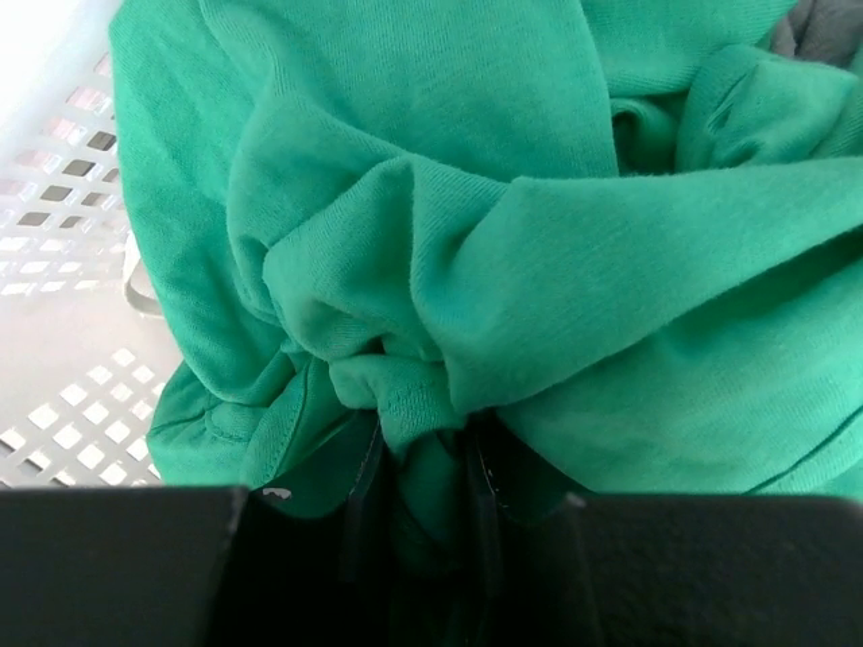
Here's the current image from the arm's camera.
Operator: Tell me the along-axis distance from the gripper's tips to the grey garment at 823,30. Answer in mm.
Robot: 50mm
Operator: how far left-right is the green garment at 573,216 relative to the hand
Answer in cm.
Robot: 2.5cm right
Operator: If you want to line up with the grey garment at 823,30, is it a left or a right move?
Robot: right
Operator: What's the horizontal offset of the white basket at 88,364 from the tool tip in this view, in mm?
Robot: 133mm left
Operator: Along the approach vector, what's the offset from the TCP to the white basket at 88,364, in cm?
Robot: 3.7cm
